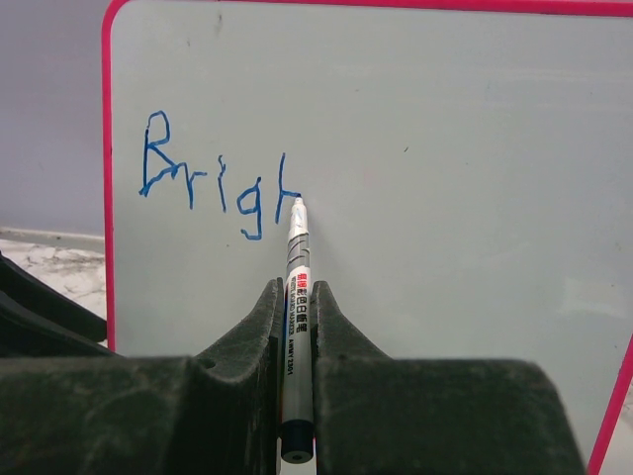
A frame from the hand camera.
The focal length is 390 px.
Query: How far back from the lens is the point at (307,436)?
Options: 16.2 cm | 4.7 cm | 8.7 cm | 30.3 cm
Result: 8.7 cm
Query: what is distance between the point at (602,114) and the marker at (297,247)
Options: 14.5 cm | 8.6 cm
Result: 14.5 cm
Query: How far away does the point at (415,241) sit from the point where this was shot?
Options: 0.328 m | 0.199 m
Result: 0.199 m
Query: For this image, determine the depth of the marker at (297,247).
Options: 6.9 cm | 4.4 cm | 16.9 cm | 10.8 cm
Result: 16.9 cm
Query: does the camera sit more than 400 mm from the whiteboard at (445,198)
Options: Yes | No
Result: No
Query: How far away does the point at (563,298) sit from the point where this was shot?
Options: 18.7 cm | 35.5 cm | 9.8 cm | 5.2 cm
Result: 18.7 cm
